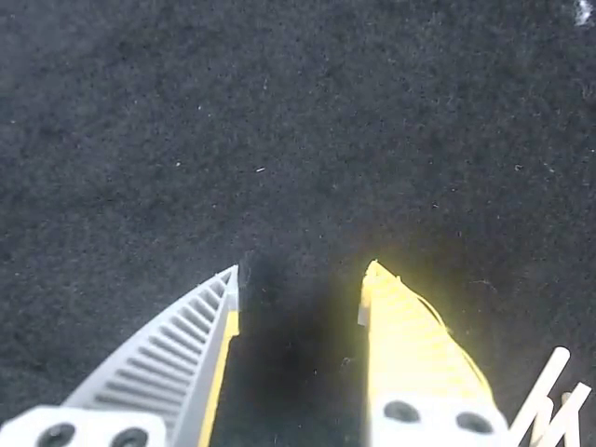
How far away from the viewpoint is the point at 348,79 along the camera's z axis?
5.53 inches

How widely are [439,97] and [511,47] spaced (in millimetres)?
31

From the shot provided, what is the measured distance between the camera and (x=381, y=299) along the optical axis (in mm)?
113

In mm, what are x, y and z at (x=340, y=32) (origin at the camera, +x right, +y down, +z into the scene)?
(17, -60, 138)

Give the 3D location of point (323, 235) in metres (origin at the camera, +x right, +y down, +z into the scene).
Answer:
(0.013, 0.006, 0.147)

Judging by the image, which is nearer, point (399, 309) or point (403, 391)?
point (403, 391)

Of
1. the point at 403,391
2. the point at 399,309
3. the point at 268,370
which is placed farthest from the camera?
the point at 268,370

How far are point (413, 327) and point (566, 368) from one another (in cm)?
11.5

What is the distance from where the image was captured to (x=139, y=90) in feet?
0.433

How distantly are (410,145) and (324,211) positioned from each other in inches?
1.48

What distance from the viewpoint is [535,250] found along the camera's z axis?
16.1 cm

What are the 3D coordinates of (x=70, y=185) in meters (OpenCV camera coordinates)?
(-0.068, -0.010, 0.133)

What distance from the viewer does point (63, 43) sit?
127 mm

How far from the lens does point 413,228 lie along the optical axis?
15.2cm

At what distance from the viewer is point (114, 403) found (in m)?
0.078

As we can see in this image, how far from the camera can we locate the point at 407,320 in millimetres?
103

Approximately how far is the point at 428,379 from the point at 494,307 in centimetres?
9.4

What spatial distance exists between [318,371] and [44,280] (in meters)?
0.098

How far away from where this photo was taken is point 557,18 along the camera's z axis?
5.84 inches

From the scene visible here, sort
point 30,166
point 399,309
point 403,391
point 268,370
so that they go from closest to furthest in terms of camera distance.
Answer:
point 403,391 → point 399,309 → point 30,166 → point 268,370

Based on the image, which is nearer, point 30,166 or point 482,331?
point 30,166

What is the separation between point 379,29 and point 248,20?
0.043 m

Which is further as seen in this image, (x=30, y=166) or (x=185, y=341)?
(x=30, y=166)
